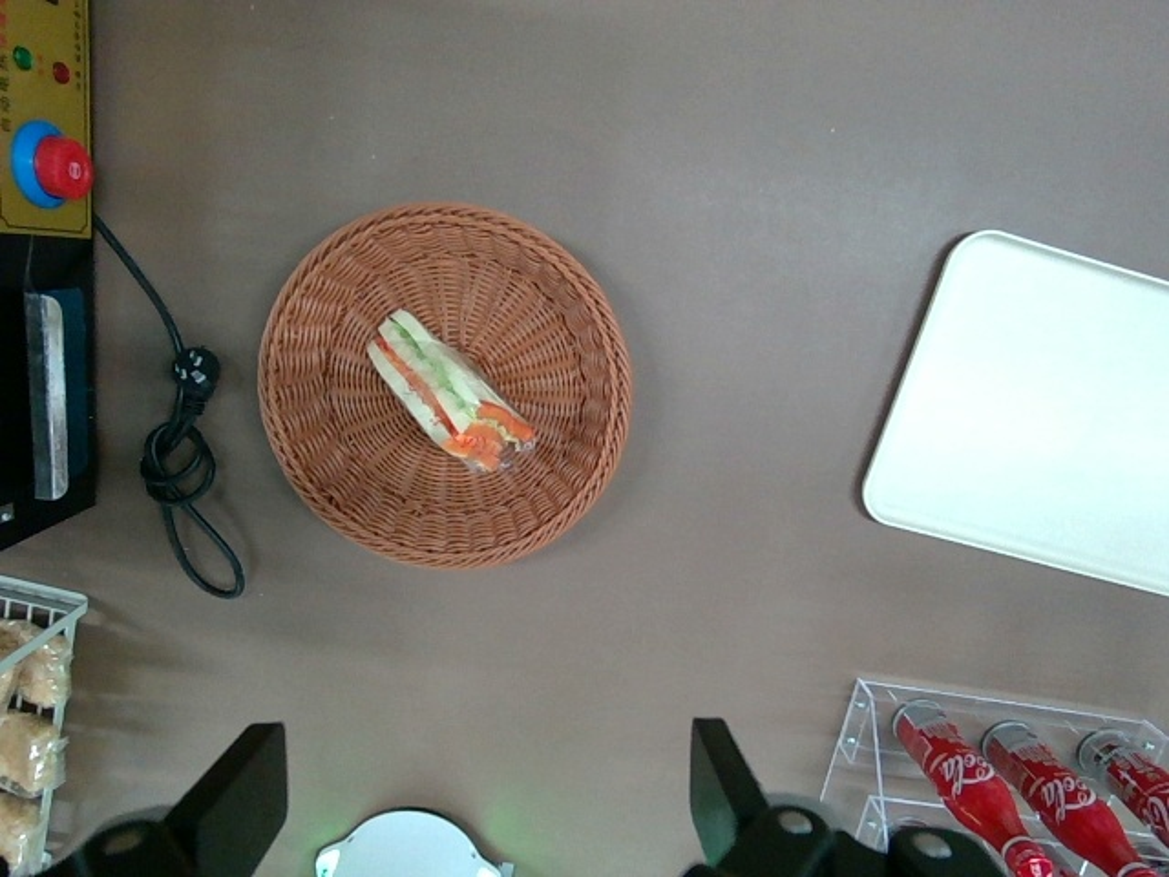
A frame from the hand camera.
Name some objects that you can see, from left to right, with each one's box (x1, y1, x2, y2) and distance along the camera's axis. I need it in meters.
1. plastic-wrapped bread: [0, 619, 73, 707]; 0.596 m
2. white wire basket: [0, 576, 88, 877]; 0.619 m
3. round wicker basket: [259, 203, 632, 568]; 0.580 m
4. plastic-wrapped bread: [367, 311, 535, 471]; 0.495 m
5. white rectangular tray: [864, 232, 1169, 594]; 0.627 m
6. red soda bottle: [893, 700, 1054, 877]; 0.589 m
7. red soda bottle: [983, 722, 1158, 877]; 0.587 m

